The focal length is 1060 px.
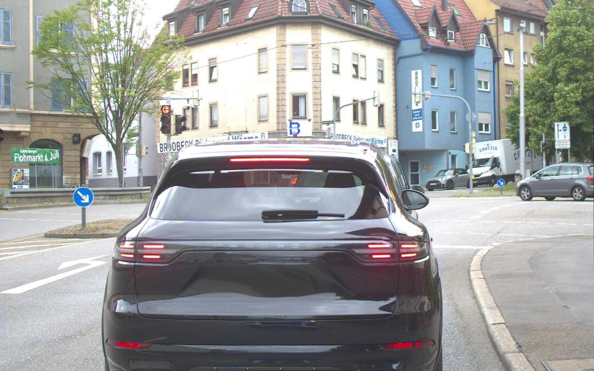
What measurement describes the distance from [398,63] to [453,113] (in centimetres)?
577

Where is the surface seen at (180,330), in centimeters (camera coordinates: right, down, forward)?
(-61, 79, 568)

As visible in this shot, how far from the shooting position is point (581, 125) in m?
62.9

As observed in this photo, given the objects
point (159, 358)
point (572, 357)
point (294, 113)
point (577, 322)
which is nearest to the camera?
point (159, 358)

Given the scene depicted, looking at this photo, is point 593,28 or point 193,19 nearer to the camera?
point 593,28

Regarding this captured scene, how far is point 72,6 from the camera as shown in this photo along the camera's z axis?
188 feet

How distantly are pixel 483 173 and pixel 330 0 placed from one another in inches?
647

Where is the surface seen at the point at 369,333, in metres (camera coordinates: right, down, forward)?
(0.39, 0.79, 5.58)

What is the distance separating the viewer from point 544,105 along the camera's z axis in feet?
214

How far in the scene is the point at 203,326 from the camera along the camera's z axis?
5720 mm

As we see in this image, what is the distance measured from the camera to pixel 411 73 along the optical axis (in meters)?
78.6

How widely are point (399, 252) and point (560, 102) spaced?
61580 mm

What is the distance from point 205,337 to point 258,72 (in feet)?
219

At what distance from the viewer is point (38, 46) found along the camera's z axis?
5539cm

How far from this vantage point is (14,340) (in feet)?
29.8

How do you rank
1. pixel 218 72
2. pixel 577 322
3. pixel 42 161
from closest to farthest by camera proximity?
pixel 577 322 < pixel 42 161 < pixel 218 72

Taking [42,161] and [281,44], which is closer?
[42,161]

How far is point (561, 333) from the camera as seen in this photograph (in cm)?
867

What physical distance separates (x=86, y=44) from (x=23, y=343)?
4508cm

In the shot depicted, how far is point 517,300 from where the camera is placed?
1074cm

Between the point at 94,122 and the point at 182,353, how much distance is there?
5338cm

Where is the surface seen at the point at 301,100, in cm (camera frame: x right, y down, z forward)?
(41, -526, 6896)

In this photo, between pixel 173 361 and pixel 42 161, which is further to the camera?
pixel 42 161
